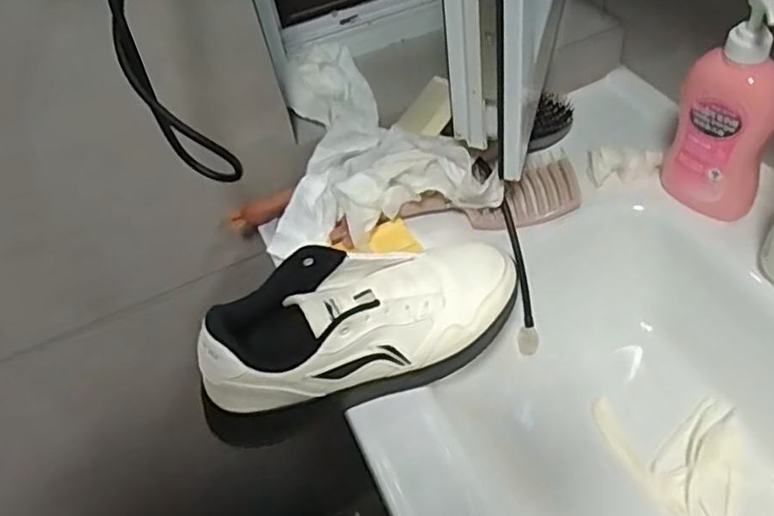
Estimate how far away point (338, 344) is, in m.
0.476
